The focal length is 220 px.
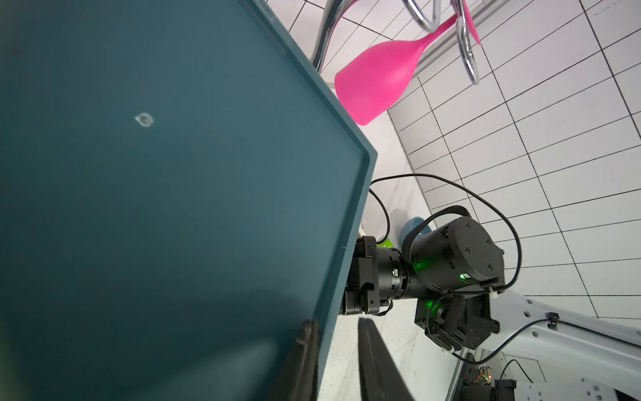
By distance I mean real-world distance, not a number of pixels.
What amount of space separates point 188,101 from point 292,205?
0.201 ft

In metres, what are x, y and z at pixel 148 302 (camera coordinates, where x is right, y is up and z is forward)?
(-0.059, -0.031, 0.073)

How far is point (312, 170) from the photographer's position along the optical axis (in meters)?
0.130

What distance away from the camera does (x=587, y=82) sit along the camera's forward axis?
468 mm

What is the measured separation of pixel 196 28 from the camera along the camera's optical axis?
100 mm

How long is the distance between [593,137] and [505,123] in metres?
0.161

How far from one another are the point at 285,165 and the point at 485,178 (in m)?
0.688

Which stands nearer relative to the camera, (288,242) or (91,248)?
(91,248)

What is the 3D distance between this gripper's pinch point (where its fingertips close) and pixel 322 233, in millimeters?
46

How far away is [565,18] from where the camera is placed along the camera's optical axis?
1.517 feet

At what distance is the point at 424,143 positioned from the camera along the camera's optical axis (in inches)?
27.78

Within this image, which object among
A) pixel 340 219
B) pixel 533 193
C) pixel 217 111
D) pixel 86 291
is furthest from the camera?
pixel 533 193

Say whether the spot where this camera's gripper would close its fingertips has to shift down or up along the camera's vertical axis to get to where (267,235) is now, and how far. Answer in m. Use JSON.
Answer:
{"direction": "up", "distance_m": 0.035}

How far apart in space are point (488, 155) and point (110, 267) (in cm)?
74.9

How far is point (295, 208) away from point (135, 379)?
3.17 inches

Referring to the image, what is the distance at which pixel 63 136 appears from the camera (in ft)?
0.219

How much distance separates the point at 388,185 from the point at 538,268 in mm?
455

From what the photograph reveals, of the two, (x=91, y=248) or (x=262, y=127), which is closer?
(x=91, y=248)

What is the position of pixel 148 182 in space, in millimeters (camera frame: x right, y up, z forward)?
(-64, 6, 79)

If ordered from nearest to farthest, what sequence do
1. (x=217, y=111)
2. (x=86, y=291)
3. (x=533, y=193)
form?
(x=86, y=291) < (x=217, y=111) < (x=533, y=193)

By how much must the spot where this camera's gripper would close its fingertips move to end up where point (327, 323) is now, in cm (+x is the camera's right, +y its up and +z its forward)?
(-0.1, -0.5, 1.2)

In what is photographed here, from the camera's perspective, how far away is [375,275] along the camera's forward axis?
21.1cm

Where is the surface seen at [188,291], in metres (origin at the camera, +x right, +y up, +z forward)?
(-0.051, -0.030, 0.081)

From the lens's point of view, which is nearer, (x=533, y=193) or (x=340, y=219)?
(x=340, y=219)

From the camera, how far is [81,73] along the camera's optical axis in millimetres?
72

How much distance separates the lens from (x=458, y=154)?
0.657 meters

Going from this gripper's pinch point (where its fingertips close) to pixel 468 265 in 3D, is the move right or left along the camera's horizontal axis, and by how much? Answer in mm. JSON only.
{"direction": "right", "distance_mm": 118}
